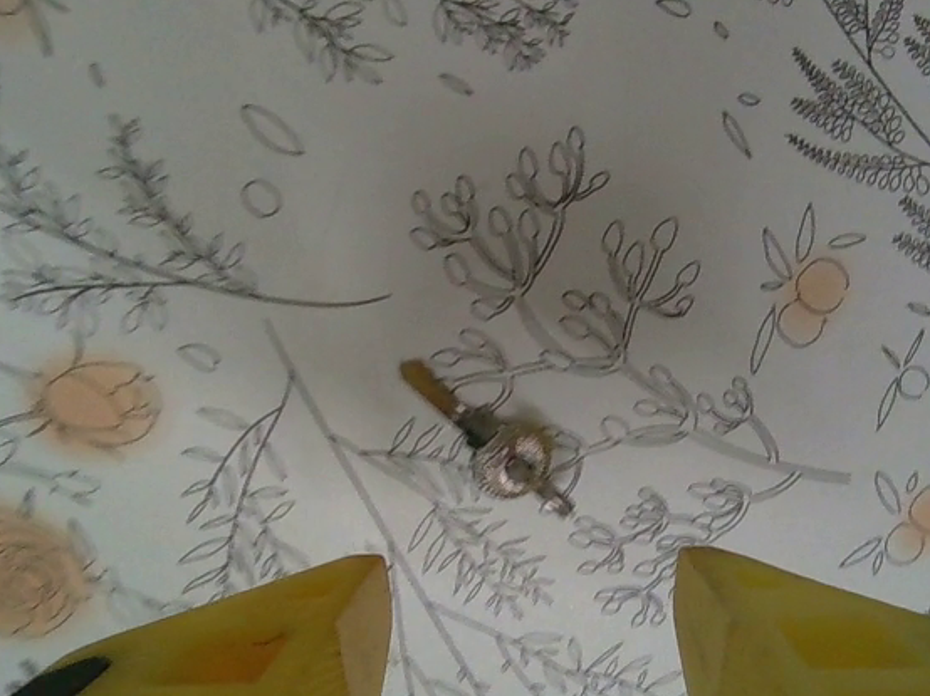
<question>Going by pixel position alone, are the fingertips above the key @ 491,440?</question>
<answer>no</answer>
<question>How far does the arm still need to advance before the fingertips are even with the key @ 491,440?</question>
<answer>35 millimeters</answer>
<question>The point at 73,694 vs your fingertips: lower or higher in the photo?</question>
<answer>lower</answer>
